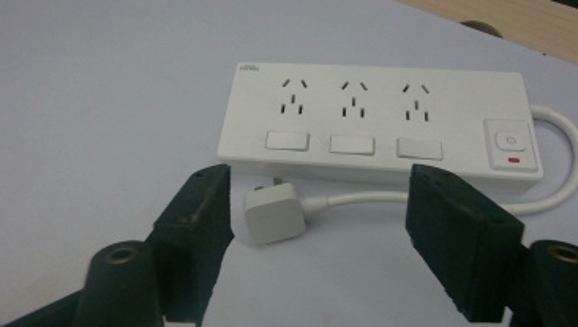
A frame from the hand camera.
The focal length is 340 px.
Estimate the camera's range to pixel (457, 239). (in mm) 77
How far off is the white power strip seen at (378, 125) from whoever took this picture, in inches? 9.4
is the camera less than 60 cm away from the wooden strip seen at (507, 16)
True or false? true
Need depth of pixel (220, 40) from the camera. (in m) 0.320
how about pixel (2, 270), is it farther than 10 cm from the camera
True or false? true
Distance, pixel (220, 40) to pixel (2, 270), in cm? 24.8
